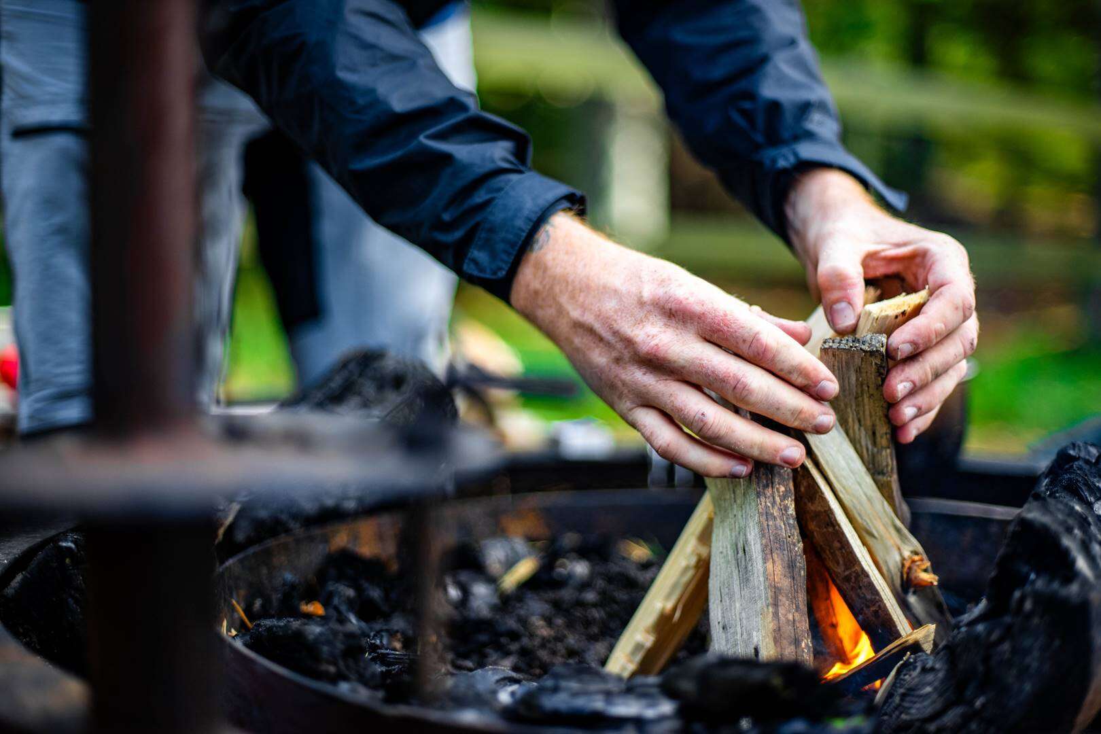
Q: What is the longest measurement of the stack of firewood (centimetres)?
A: 24.0 cm.
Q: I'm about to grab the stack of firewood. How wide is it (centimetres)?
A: 14.5 cm.
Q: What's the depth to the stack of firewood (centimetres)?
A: 67.9 cm.
